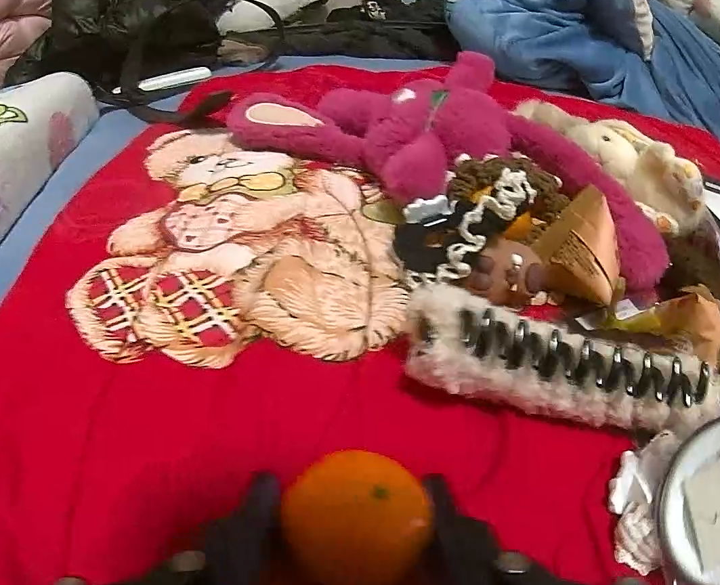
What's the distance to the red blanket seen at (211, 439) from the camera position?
0.121 m.
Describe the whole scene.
A gripper holds an orange above a red blanket printed with a large teddy bear. A magenta plush toy, a cream plush toy, a fluffy item with a row of black loops and various small items are gathered on the right. Blue fabric and dark, bulky items lie in the background.
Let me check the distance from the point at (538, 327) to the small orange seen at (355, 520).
0.085 m.
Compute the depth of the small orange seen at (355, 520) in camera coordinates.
0.083 m.
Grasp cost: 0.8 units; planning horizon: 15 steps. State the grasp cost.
0.8 units
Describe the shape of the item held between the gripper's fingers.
It is round, like a ball.
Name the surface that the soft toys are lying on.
A red blanket with a printed teddy bear
